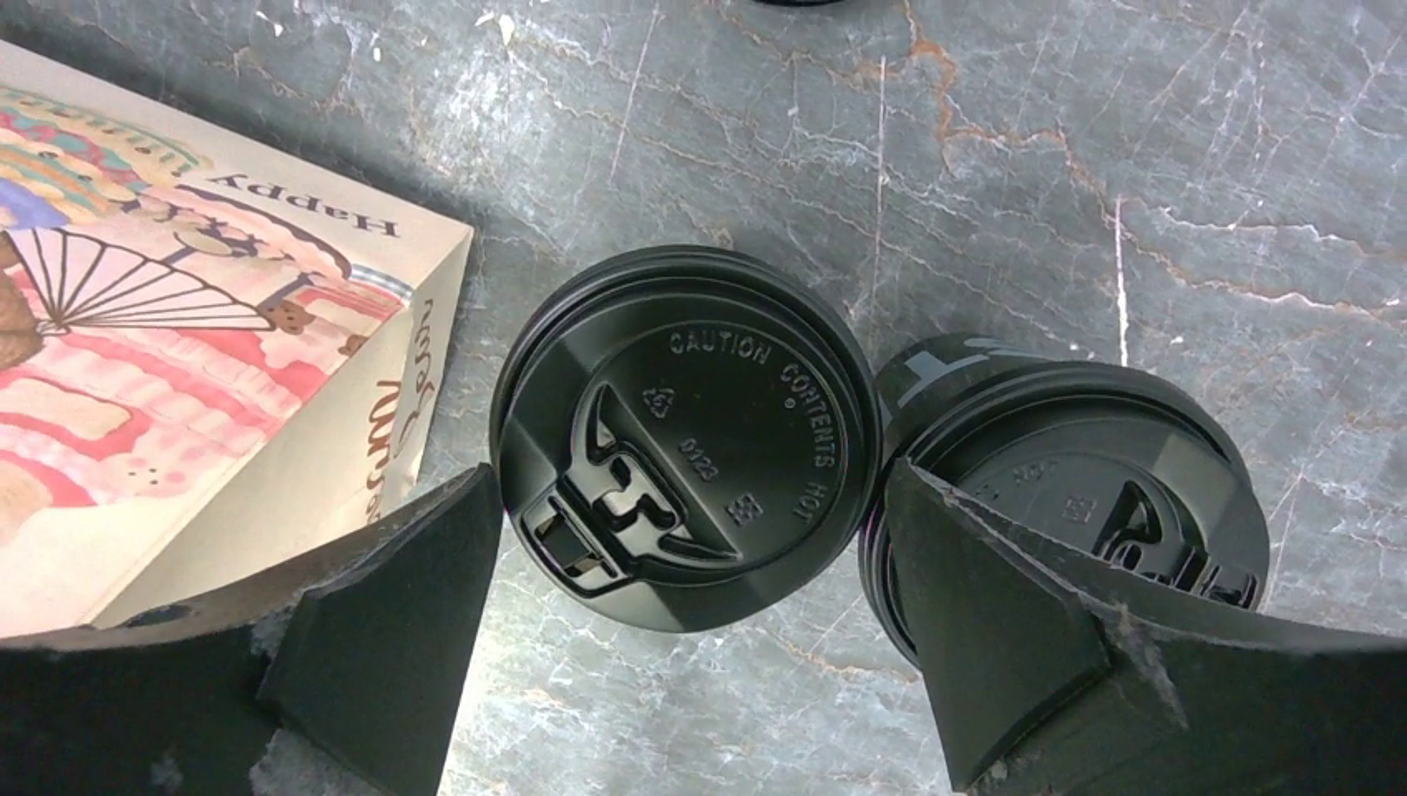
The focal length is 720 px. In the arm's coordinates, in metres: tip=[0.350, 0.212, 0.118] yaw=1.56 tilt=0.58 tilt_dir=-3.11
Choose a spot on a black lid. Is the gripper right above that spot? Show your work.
Black lid: at (686, 418)
Going straight down, the gripper lands at: (693, 471)
Gap right in the image ≈ -0.002 m
Gap up in the image ≈ 0.012 m
Image right, in the arm's axes = (cos(yaw), sin(yaw)) = (cos(1.56), sin(1.56)) = (0.011, 1.000)
Image up, in the arm's axes = (-sin(yaw), cos(yaw)) = (-1.000, 0.011)
Move = gap right * image right + gap up * image up = -0.002 * (0.011, 1.000) + 0.012 * (-1.000, 0.011) = (-0.012, -0.002) m
New position = tip + move = (0.350, 0.212) + (-0.012, -0.002) = (0.338, 0.210) m
Length of the move = sqrt((-0.012)^2 + (-0.002)^2) = 0.012 m
Lined up (within 0.02 m)? 0.012 < 0.02, so yes
